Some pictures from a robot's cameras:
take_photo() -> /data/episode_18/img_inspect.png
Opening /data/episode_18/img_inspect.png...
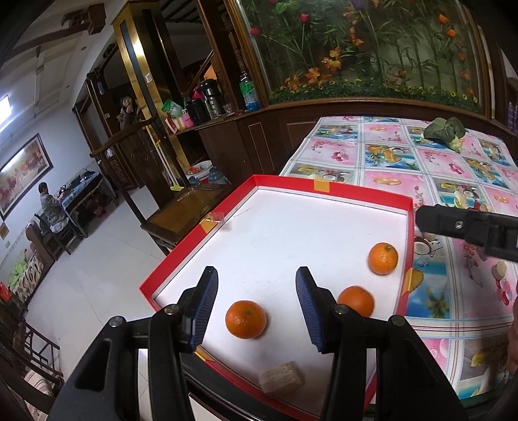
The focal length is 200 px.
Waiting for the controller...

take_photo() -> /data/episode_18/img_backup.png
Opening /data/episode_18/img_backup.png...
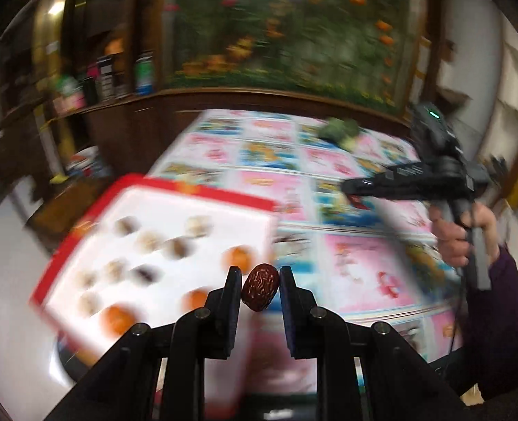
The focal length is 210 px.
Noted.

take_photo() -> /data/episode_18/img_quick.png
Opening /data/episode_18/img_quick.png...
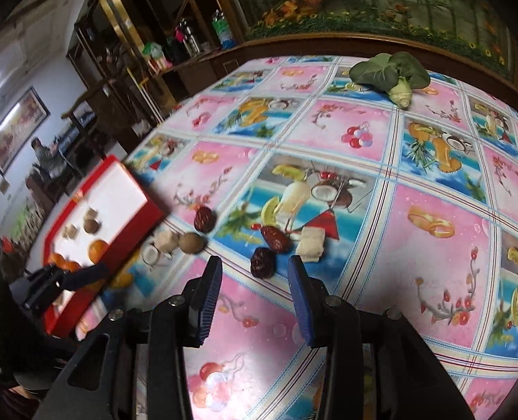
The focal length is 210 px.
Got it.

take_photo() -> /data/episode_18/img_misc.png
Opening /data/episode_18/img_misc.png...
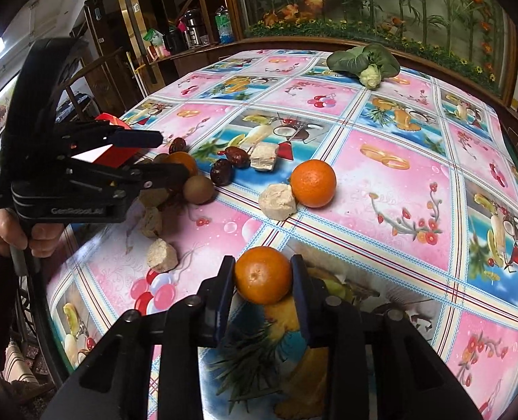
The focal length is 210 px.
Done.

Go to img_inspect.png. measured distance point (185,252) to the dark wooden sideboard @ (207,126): 1.49 meters
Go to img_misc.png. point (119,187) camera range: 0.12 meters
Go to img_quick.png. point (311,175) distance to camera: 0.21 meters
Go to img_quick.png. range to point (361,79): 0.28 meters
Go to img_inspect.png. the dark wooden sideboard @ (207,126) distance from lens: 1.47 meters
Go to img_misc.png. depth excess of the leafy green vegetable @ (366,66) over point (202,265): 0.13 meters
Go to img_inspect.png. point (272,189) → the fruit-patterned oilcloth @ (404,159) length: 0.31 meters
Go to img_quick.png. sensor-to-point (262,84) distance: 0.40 meters
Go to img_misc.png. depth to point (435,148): 0.18 meters
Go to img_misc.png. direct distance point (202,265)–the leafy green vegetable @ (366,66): 0.39 meters
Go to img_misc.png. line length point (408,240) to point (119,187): 0.21 meters
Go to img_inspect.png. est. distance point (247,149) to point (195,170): 0.62 meters
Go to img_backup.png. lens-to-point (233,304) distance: 0.09 meters
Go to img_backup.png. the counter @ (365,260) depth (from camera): 0.27 meters
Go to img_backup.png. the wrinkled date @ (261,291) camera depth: 0.11 meters
